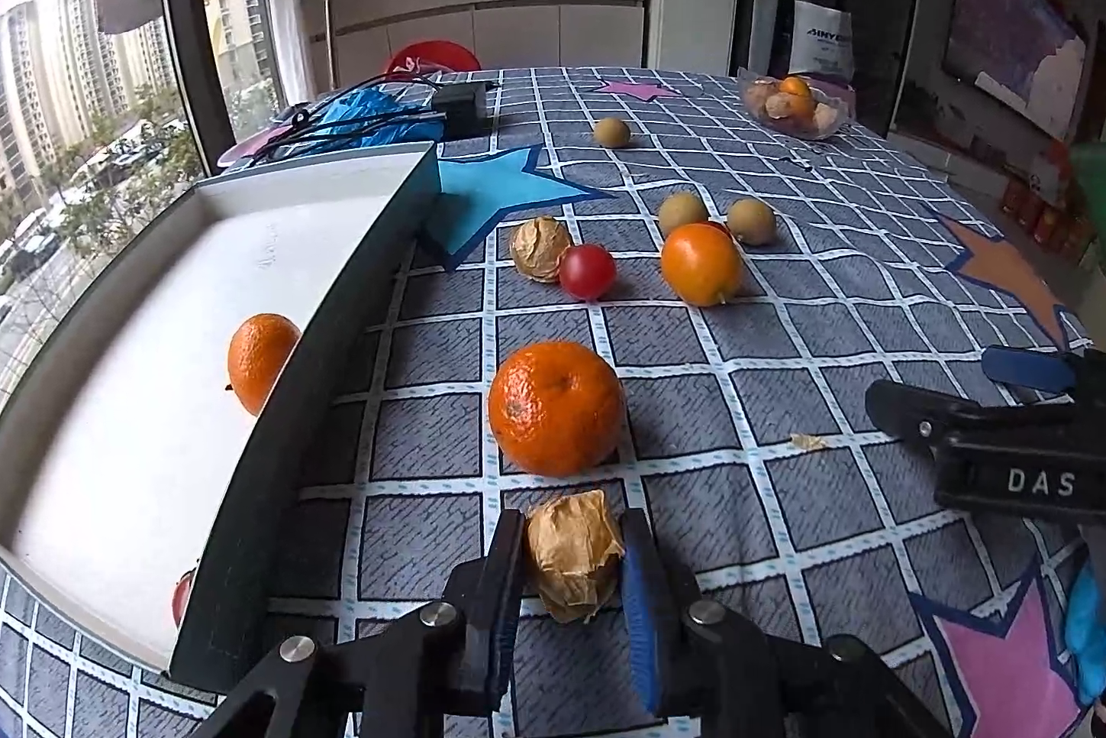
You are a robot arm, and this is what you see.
which of the smooth orange fruit at [701, 262] and the mandarin at [557, 407] does the camera see from farther away The smooth orange fruit.
Is it the black charger at [462, 108] or the papery brown husked berry at [572, 561] that's farther from the camera? The black charger.
Before I do anything, I need to know how wide the papery brown husked berry at [572, 561] is. [centimetres] Approx. 2.1cm.
Edge to edge, how wide is the cherry tomato at [588, 272], in centimetres? Approx. 2.4cm.
Which one is farther, camera-wise: the lone brown fruit at [611, 130] or the white tray at [330, 344]? The lone brown fruit.
